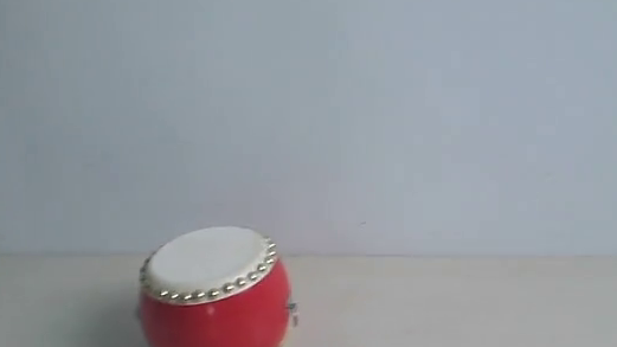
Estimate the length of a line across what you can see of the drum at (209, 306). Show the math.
Actual size ≈ 13.3 cm
Endpoints: (141, 324), (289, 287)
Size in pixels = sqrt((289 - 141)^2 + (324 - 287)^2) = 153 px
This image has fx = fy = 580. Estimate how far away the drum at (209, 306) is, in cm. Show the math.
Distance from the camera = focal length * actual size / size in pixels = 580 * 13.3 / 153 = 50.4 cm
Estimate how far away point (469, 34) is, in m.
0.544
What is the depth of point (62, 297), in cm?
68.5
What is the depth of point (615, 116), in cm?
56.1
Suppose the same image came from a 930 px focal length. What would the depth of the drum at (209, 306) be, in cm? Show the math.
Distance from the camera = focal length * actual size / size in pixels = 930 * 13.3 / 153 = 80.8 cm
